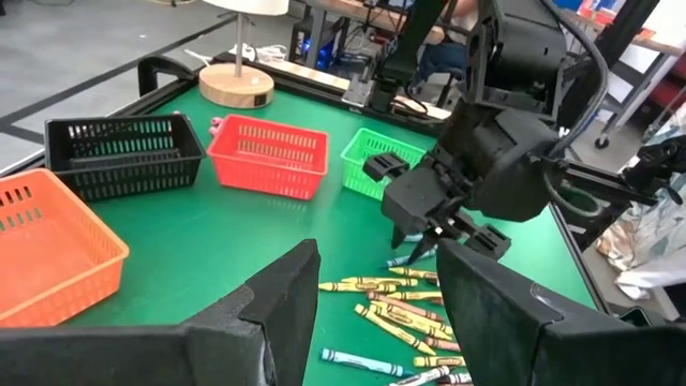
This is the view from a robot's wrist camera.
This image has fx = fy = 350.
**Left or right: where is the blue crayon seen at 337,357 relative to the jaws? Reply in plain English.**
Horizontally, the blue crayon seen at 337,357 is offset from the gripper to the left.

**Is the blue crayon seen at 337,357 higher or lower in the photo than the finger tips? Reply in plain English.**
In the photo, the blue crayon seen at 337,357 appears lower than the finger tips.

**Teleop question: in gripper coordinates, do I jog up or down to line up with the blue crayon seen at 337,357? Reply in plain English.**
In the end effector's frame, pointing straight at the blue crayon seen at 337,357 requires the gripper to move down.

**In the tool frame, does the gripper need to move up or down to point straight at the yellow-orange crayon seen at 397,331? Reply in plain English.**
To aim directly at the yellow-orange crayon seen at 397,331, the end effector must shift, in its own frame, down.

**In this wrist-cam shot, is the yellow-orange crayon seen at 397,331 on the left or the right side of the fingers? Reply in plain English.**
Horizontally, the yellow-orange crayon seen at 397,331 is offset from the gripper to the right.

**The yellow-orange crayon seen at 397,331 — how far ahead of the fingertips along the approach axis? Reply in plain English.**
Only counting the approach direction, the yellow-orange crayon seen at 397,331 is forward of the fingertip plane by 19 cm.

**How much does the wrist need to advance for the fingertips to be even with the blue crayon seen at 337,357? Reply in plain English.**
The blue crayon seen at 337,357 lies ahead of the gripper tips, along the gripper axis, by 15 cm.

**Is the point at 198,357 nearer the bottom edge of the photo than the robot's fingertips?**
Yes.

